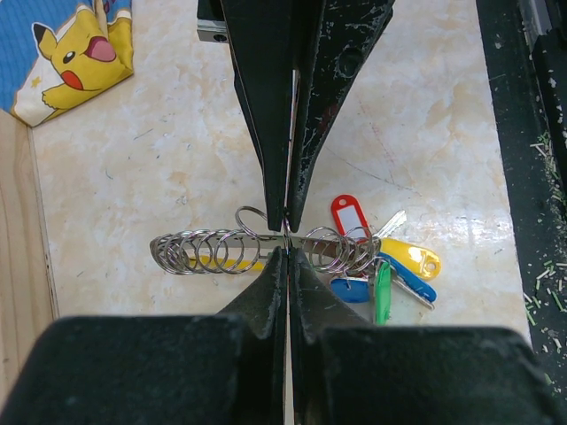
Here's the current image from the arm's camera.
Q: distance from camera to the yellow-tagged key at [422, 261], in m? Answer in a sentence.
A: Seen from the camera, the yellow-tagged key at [422, 261] lies at a depth of 0.242 m.
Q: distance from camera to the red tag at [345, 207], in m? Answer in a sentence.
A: Seen from the camera, the red tag at [345, 207] lies at a depth of 0.273 m.
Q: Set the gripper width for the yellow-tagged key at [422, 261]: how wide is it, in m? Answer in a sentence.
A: The width across the yellow-tagged key at [422, 261] works out to 0.017 m.
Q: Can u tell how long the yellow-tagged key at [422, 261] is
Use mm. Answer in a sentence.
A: In the real world, the longest dimension of the yellow-tagged key at [422, 261] is about 42 mm.
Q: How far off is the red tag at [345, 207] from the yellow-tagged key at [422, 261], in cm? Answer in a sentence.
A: The distance from the yellow-tagged key at [422, 261] to the red tag at [345, 207] is 6.9 cm.
